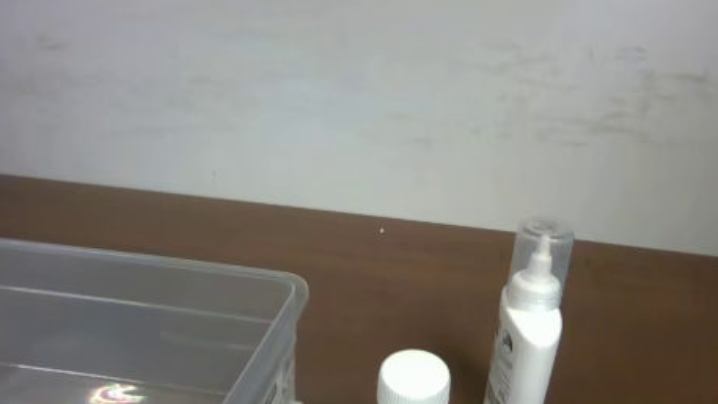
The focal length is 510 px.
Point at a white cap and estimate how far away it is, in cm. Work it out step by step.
Pixel: (413, 389)
Endpoints: (377, 390), (448, 390)
Apparent size = 448 - 377 = 71 px
Real size: about 2.9 cm
Distance from the camera = focal length * real size / apparent size = 510 * 2.9 / 71 = 20.8 cm
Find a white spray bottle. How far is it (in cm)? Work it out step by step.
Pixel: (525, 341)
Endpoints: (497, 333), (559, 342)
Apparent size = sqrt((559 - 497)^2 + (342 - 333)^2) = 63 px
Real size: about 3.6 cm
Distance from the camera = focal length * real size / apparent size = 510 * 3.6 / 63 = 29.1 cm
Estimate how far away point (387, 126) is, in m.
0.591
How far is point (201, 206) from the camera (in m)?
0.638
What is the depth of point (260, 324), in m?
0.322
